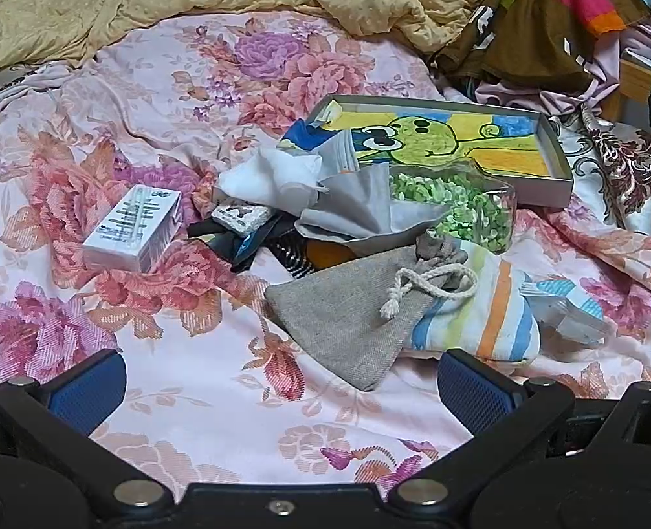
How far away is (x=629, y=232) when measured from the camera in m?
0.452

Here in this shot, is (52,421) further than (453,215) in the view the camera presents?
No

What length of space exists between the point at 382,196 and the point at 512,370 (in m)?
0.164

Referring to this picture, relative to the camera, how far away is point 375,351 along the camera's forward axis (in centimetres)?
29.8

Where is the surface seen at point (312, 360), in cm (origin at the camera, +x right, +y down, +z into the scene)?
(-0.7, 6.0, 29.8)

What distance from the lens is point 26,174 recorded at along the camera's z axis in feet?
1.187

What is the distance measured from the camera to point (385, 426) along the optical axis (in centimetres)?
26.7

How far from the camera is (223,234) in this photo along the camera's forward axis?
0.423m

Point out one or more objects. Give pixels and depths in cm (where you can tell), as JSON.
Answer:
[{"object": "frog tray", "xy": [557, 178]}, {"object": "floral sheet", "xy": [179, 372], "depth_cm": 29.7}, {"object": "grey cloth", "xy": [354, 205], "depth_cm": 37.8}, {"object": "white cloth", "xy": [270, 173], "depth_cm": 42.0}, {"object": "striped cloth", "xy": [490, 315], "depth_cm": 32.4}]

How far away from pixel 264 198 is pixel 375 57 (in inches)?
22.94

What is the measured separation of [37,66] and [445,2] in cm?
78.7

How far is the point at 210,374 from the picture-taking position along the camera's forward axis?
0.981 ft

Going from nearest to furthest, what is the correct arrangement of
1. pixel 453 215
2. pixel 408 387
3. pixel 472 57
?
pixel 408 387
pixel 453 215
pixel 472 57

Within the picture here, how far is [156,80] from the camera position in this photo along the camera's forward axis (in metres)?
0.730

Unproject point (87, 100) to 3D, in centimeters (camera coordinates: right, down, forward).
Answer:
(-30.8, -21.3, 55.2)

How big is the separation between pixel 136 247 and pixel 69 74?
46.9 centimetres

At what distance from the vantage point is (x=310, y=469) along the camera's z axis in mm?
229

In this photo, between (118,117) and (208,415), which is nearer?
(208,415)
